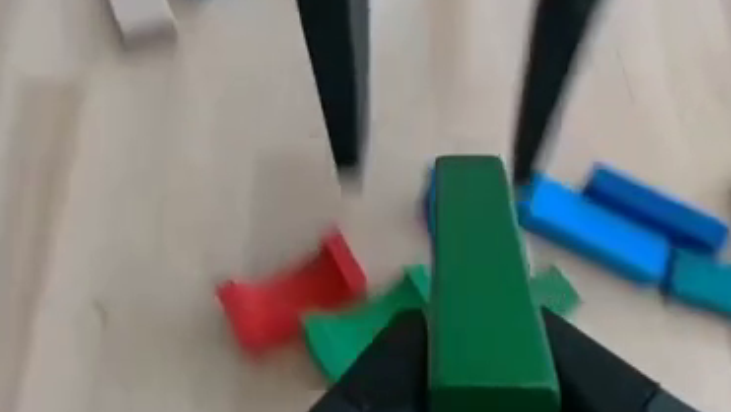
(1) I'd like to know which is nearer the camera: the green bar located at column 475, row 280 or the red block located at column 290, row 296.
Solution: green bar
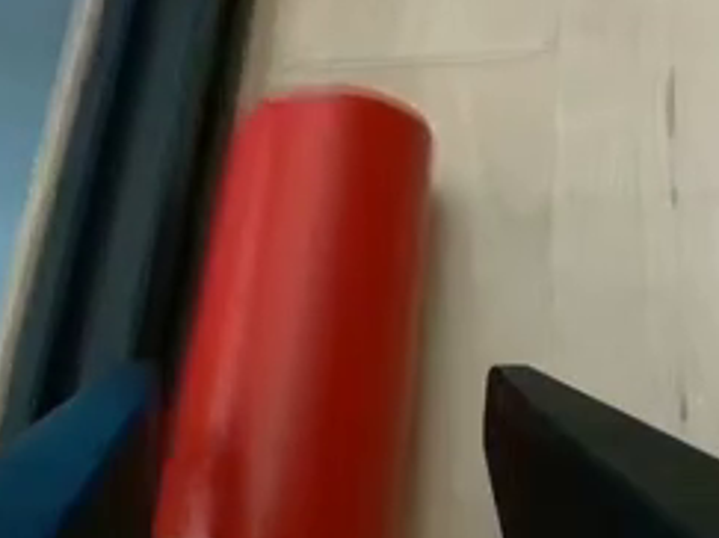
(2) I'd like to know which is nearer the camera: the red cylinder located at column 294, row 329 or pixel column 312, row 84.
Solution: red cylinder located at column 294, row 329
